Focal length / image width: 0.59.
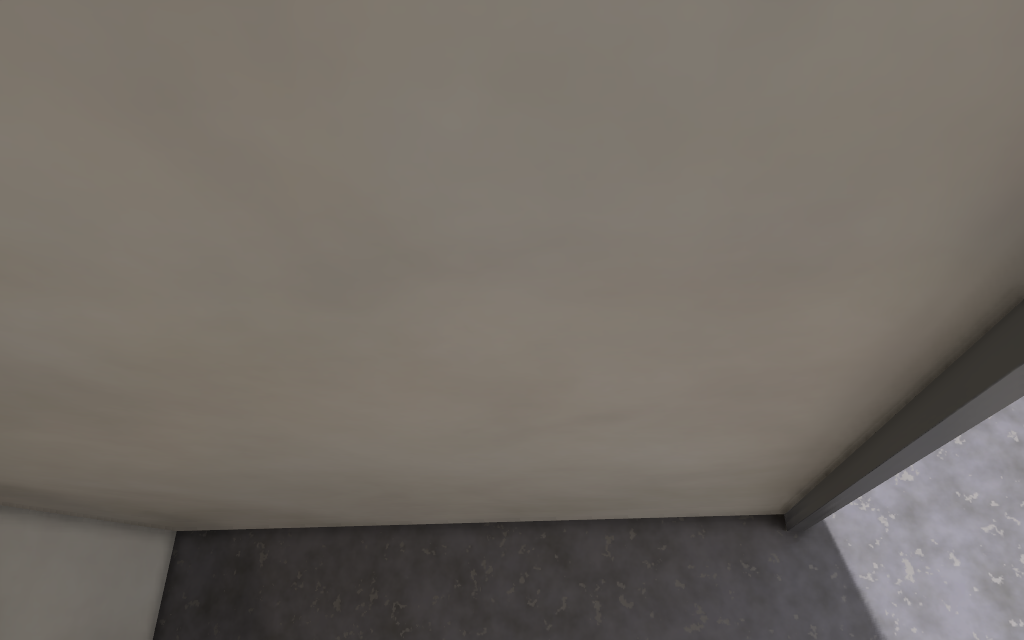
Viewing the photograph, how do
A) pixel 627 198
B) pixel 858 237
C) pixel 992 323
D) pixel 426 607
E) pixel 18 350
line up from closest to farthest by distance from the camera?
pixel 627 198 < pixel 858 237 < pixel 992 323 < pixel 18 350 < pixel 426 607

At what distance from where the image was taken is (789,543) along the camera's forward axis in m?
1.473

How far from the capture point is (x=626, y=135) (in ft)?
0.962

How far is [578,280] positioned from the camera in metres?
0.424

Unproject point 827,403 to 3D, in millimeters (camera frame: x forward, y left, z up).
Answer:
(680, -349, -92)

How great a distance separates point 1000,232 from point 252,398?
664 millimetres

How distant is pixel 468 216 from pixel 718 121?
0.470 ft

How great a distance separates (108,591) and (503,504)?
3.748 ft

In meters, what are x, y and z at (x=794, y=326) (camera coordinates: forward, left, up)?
(0.493, -0.227, -0.005)

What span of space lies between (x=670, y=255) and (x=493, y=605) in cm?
142.4

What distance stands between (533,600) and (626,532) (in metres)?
0.292

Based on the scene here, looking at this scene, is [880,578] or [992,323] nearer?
[992,323]

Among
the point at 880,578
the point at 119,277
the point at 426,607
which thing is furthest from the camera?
the point at 426,607

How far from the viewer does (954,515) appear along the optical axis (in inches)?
55.69

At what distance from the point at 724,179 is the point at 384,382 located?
1.332ft

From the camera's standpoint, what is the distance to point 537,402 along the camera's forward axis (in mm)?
680

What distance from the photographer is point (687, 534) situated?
153.6 cm

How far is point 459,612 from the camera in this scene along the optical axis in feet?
5.224

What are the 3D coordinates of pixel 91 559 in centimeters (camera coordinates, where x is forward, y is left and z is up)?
(160.8, 110.0, -62.7)

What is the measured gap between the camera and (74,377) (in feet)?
1.999

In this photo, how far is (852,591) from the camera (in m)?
1.403

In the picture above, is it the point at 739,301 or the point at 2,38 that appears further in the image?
the point at 739,301
